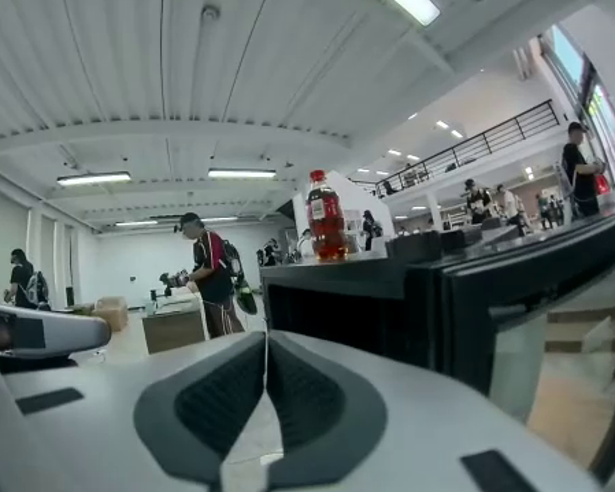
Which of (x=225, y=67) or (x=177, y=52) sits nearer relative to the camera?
(x=177, y=52)

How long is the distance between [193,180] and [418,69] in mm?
4033

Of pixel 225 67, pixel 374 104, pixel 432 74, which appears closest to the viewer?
pixel 225 67

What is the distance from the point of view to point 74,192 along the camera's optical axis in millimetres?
2256

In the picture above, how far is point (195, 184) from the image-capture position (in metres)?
3.576

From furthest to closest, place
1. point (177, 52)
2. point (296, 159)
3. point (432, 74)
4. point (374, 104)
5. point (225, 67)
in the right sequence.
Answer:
1. point (296, 159)
2. point (374, 104)
3. point (432, 74)
4. point (225, 67)
5. point (177, 52)

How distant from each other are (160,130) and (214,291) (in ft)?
6.308

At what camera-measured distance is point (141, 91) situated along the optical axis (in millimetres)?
1280

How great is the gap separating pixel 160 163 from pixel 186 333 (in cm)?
276.8

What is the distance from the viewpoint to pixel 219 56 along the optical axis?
1.275 metres

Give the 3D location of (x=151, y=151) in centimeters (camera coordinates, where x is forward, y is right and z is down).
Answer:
(223.4, -218.3, -134.5)

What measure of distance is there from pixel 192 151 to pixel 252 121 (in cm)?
107.3

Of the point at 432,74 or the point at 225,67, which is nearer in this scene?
the point at 225,67

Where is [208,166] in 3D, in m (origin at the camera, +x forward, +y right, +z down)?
(3.181, -1.697, -1.396)

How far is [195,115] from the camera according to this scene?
191.4cm

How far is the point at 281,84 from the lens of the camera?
1833mm

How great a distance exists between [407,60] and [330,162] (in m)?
2.226

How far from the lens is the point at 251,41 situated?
4.027 feet

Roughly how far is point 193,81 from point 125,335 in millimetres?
4128

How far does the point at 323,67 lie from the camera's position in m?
1.719

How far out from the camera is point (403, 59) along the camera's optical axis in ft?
5.602

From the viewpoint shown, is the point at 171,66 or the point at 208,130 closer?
the point at 171,66

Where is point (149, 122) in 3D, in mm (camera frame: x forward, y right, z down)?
(1693, -1757, -1418)
